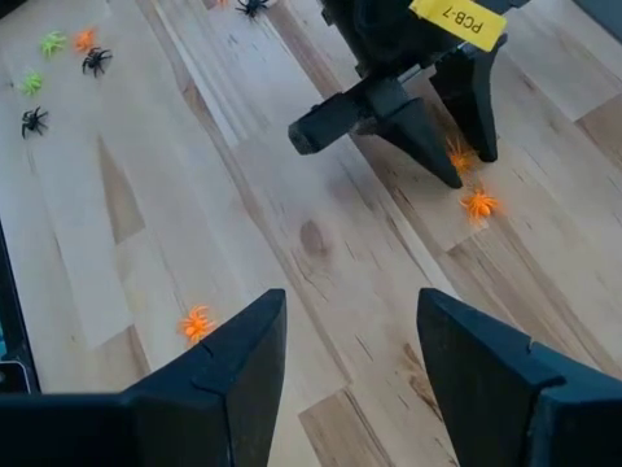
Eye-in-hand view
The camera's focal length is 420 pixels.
Find the depth of pixel (217, 190).
348 millimetres
Estimate depth: pixel (82, 350).
338 millimetres
How far does the camera sit from pixel (310, 107)?
347 millimetres
How far is pixel (419, 77) from where the picture was taken?
327 millimetres
I'm trying to figure out if pixel (403, 305) or pixel (324, 56) is closer to the camera. Which?
pixel (403, 305)
How far apart, point to point, are pixel (575, 348) and pixel (324, 56)?
287 millimetres
